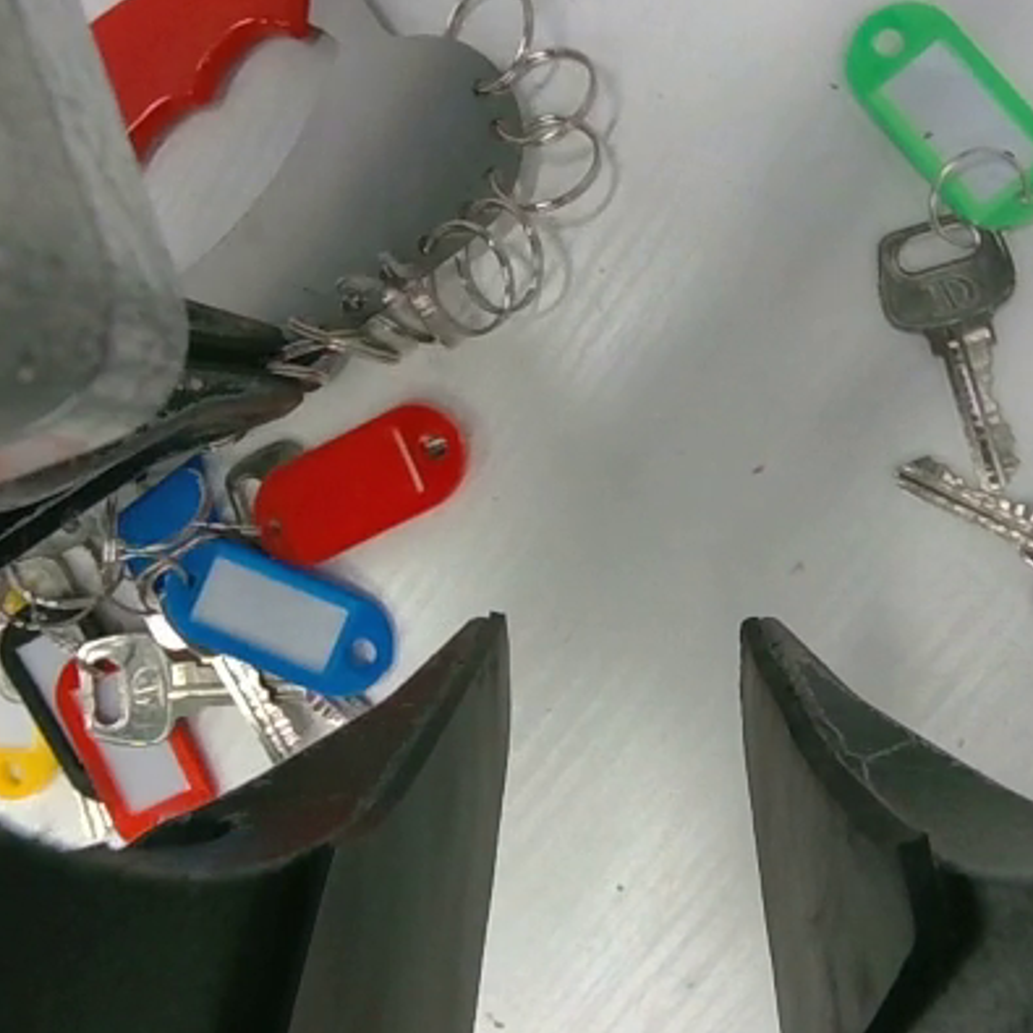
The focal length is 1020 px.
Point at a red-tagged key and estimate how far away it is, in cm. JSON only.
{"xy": [385, 472], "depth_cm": 20.9}
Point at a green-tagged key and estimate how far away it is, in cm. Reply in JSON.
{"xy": [937, 98], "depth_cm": 19.0}
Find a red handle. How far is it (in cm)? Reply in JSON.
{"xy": [181, 32], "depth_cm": 21.1}
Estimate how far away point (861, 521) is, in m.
0.198
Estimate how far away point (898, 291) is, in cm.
19.4
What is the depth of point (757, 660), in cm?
12.7
